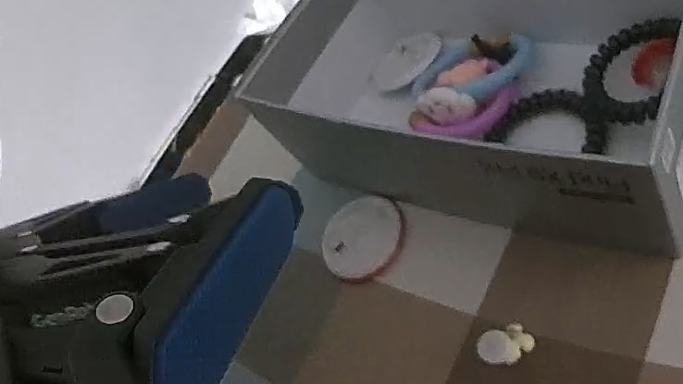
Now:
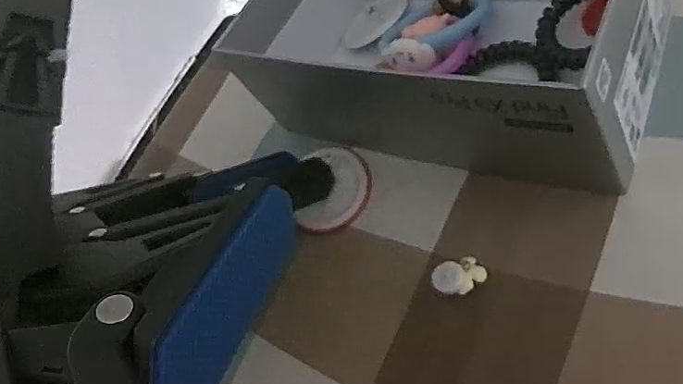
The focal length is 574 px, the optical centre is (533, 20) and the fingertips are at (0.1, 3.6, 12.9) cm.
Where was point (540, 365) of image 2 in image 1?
out of view
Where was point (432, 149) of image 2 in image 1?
[475, 207]
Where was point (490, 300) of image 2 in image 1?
[538, 368]
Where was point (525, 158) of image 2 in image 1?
[576, 223]
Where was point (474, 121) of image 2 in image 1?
[524, 187]
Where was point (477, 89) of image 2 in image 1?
[530, 159]
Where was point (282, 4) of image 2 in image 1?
[309, 45]
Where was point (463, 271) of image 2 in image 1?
[509, 339]
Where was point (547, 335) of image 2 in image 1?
out of view
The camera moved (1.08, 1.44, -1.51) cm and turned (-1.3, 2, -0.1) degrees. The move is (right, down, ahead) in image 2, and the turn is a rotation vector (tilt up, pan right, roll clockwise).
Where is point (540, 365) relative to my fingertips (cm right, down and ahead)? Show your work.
In image 1: out of view, so can't triangulate
Estimated depth ≈ 16.0 cm
Right of the camera ≈ 0.2 cm
Down from the camera ≈ 11.1 cm
Offset = (right, down, depth) − fingertips = (0.2, 11.1, 16.0) − (0.1, 3.6, 12.9) = (0.1, 7.5, 3.1) cm
Would the fingertips close on that exact spot? no
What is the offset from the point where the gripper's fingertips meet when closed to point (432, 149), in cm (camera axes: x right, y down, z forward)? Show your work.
In image 1: (475, 207)
Lens distortion: too large to triangulate
Estimated depth ≈ 21.9 cm
Right of the camera ≈ -4.0 cm
Down from the camera ≈ 5.1 cm
Offset = (right, down, depth) − fingertips = (-4.0, 5.1, 21.9) − (0.1, 3.6, 12.9) = (-4.1, 1.5, 9.0) cm
Would the fingertips close on that exact spot? no
